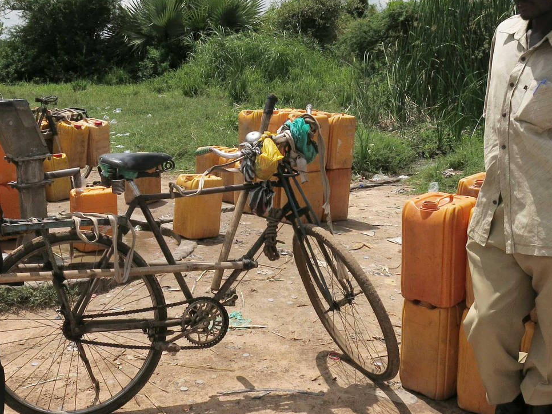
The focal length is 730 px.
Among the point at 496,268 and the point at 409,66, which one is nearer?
the point at 496,268

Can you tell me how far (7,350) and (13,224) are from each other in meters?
1.10

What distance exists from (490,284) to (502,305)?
0.09 meters

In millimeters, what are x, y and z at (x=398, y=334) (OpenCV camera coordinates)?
(724, 753, 4463)

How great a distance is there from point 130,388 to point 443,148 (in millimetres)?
6826

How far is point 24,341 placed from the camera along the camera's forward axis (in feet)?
13.6

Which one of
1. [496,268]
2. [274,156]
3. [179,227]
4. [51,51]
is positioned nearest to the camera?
[496,268]

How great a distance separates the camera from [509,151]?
286 cm

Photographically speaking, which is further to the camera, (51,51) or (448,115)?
(51,51)

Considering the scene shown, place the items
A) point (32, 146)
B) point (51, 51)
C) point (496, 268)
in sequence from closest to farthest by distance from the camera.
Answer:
1. point (496, 268)
2. point (32, 146)
3. point (51, 51)

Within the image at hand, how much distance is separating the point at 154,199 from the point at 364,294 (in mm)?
1107

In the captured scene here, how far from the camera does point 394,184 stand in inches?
332

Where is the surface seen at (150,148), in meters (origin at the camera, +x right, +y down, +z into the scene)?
(-1.70, -0.79, 9.83)

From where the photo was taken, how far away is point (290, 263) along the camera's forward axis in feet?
18.7

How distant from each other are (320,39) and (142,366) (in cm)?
1918

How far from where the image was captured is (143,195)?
334 cm

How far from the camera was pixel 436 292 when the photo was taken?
11.2ft

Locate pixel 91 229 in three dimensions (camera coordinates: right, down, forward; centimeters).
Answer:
(-85, 10, 337)

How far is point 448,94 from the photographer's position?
33.3ft

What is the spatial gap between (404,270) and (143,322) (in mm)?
1253

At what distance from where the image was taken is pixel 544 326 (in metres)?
2.93

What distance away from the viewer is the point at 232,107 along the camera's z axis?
13.2m
